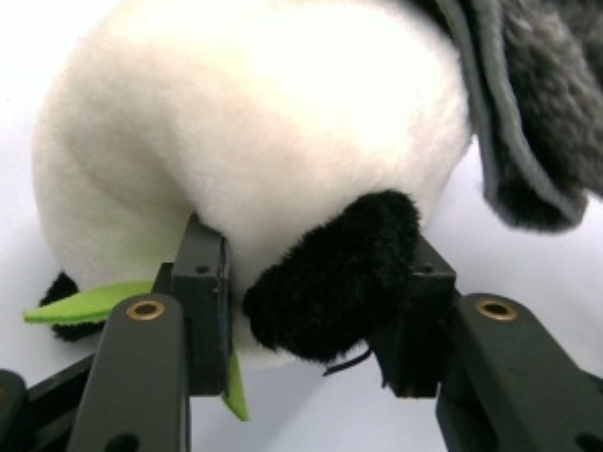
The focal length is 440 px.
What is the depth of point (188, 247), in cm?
8.5
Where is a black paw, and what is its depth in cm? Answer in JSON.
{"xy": [324, 296], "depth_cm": 7.9}
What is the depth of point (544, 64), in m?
0.11
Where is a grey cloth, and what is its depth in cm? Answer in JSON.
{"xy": [573, 58], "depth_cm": 11.0}
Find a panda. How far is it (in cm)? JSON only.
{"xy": [255, 104], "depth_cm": 9.4}
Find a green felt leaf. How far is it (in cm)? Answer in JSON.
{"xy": [84, 308], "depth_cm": 9.8}
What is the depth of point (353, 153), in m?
0.08
